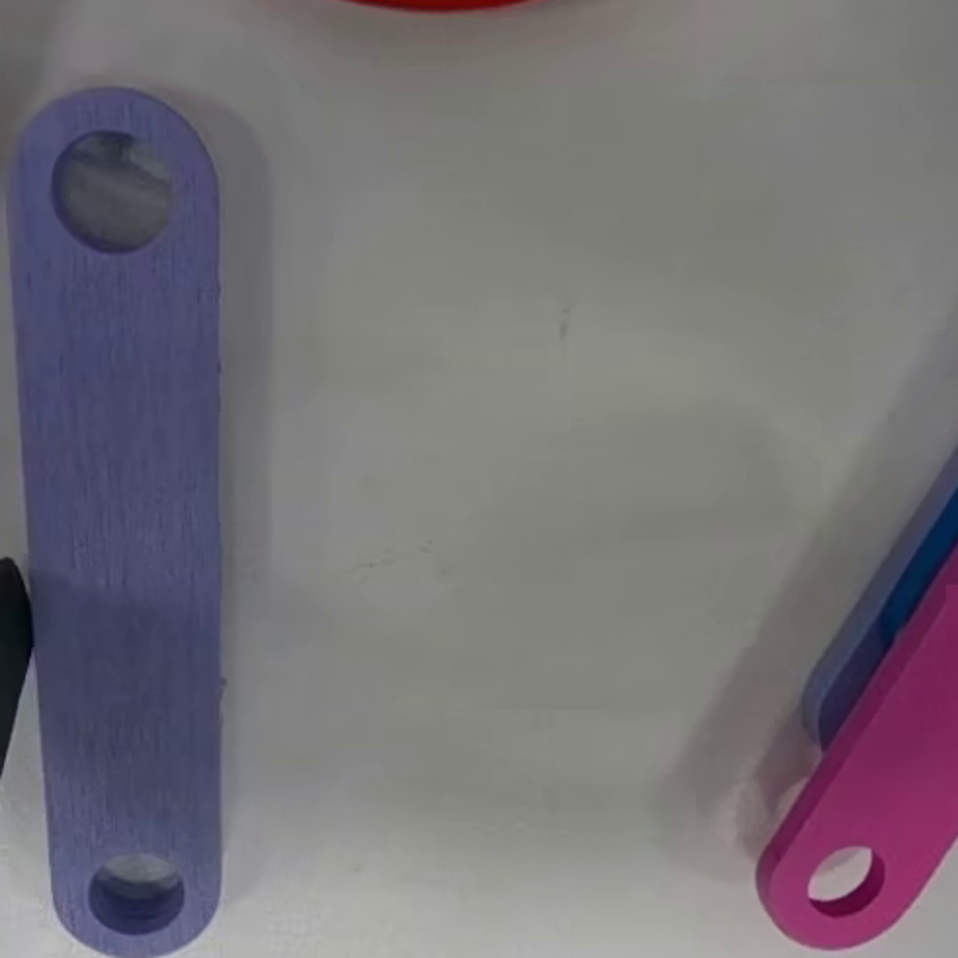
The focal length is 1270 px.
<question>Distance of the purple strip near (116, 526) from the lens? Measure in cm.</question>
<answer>11.9</answer>
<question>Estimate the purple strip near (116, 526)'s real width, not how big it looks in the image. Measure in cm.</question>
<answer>1.8</answer>
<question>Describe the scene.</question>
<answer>A long purple strip with rounded ends and a hole near each end lies on the left of a pale, slightly smudged surface. On the right, a pink strip with a hole overlaps blue pieces that run out of view. Part of something red shows at the top edge, and something dark pokes in at the left edge.</answer>
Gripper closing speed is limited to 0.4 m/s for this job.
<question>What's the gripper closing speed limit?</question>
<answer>0.4 m/s</answer>
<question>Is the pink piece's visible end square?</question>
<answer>No, it's rounded.</answer>
